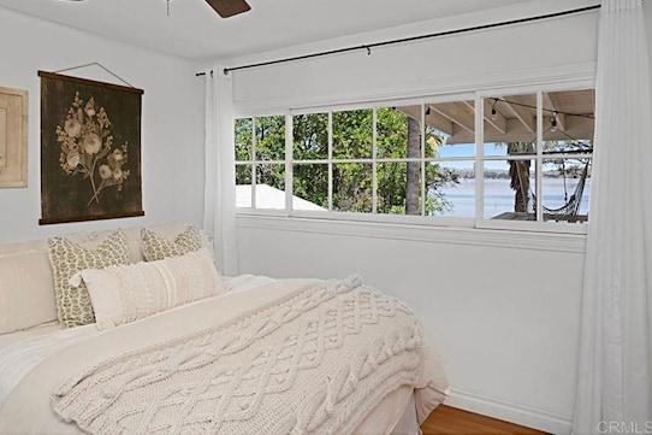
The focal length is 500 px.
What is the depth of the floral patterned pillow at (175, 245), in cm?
309.8
